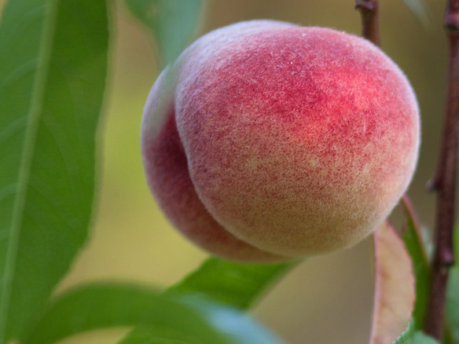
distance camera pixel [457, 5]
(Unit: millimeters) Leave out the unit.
244
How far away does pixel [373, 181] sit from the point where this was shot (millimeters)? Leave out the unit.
214
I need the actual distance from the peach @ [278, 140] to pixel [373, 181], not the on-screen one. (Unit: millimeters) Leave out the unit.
24
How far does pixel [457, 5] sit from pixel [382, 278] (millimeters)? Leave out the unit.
70
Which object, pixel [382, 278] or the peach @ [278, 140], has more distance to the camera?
pixel [382, 278]
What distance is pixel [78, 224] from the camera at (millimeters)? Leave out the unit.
234
